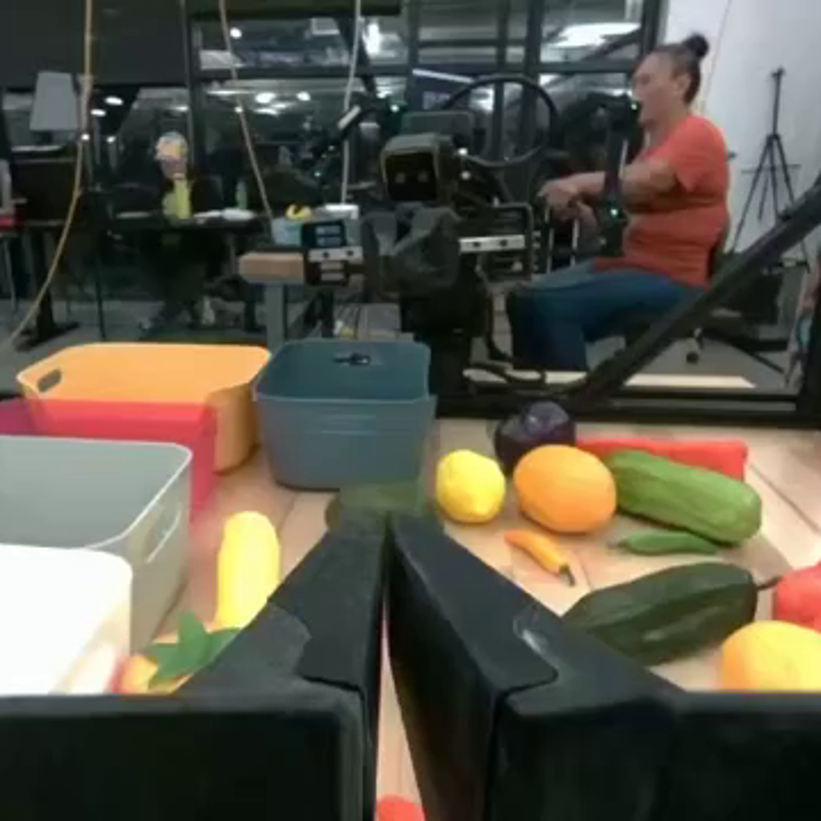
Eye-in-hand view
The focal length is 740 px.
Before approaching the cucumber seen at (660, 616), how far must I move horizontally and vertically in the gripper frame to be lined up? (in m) 0.168 to the right / 0.169 down
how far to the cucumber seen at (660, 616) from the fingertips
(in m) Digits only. 0.327
